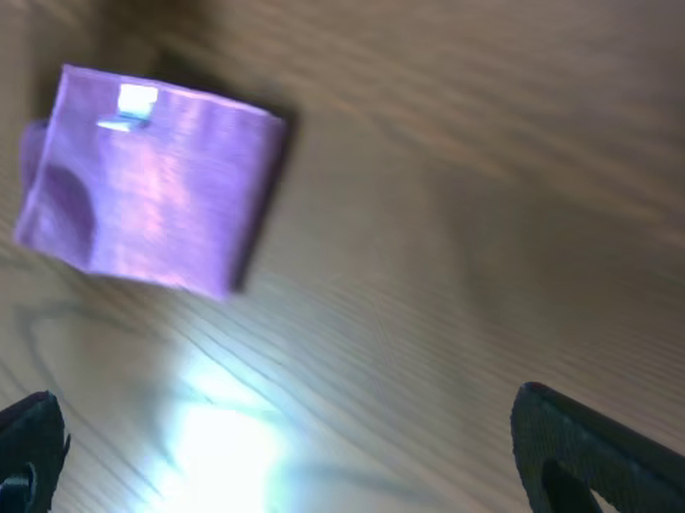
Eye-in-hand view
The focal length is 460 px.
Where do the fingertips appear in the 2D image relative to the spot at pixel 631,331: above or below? below
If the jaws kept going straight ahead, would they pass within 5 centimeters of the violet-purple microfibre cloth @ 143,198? no
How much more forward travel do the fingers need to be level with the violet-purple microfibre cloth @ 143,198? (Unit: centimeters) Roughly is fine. 20
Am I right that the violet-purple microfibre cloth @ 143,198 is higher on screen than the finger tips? yes
